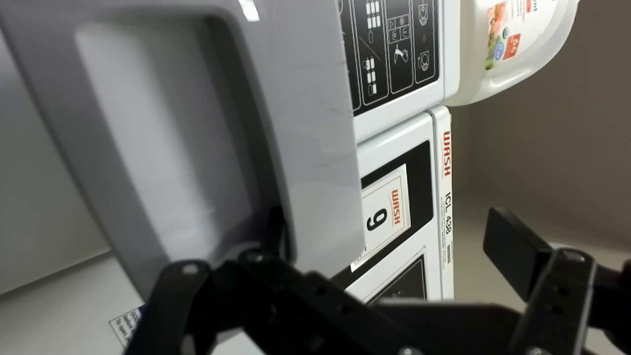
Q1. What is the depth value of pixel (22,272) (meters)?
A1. 0.212 m.

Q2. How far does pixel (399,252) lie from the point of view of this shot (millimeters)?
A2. 442 mm.

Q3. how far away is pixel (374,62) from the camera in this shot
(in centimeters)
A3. 31.6 cm.

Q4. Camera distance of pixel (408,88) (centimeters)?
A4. 35.7 cm.

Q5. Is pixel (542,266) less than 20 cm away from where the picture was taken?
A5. Yes.

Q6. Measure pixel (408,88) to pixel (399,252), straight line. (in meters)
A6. 0.199 m.

